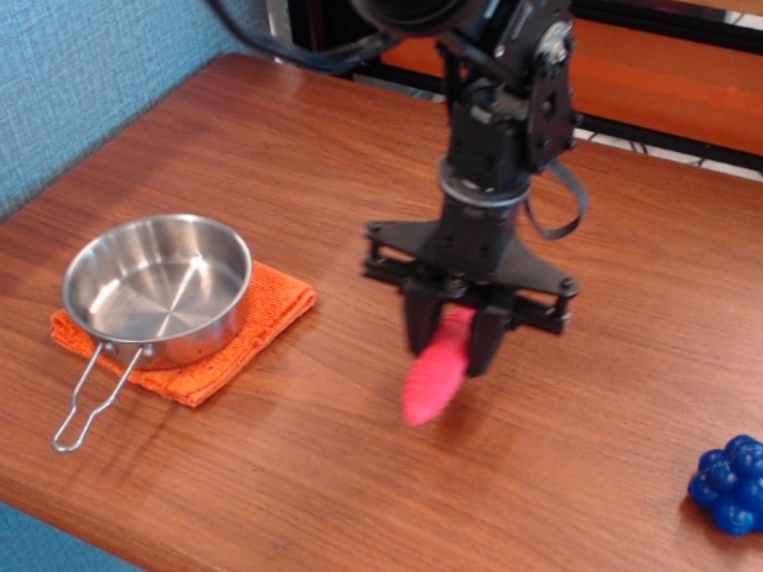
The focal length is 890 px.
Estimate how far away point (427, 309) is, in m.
0.419
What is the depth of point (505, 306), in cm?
40.8
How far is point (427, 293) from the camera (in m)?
0.413
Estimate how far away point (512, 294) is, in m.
0.409
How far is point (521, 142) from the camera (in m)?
0.352
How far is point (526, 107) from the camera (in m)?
0.351
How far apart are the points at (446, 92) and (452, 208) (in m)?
0.049
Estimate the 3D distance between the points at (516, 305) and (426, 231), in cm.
5.4
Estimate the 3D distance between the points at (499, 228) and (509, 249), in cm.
3.7
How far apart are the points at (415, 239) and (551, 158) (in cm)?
7.8
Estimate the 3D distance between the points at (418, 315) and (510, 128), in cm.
11.4
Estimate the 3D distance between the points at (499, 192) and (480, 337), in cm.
8.3
